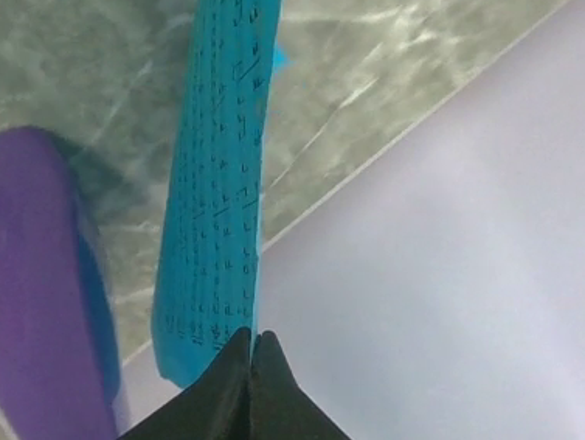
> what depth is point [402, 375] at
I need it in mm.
441 mm, roughly.
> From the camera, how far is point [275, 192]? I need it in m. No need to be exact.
It's roughly 0.47 m from the lens.
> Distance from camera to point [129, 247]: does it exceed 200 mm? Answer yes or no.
yes
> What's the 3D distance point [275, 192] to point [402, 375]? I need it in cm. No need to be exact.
Somewhere around 15 cm.
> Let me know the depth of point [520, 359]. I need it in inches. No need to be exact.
Looks like 17 in.
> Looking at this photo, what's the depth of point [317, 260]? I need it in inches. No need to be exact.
Around 20 in.
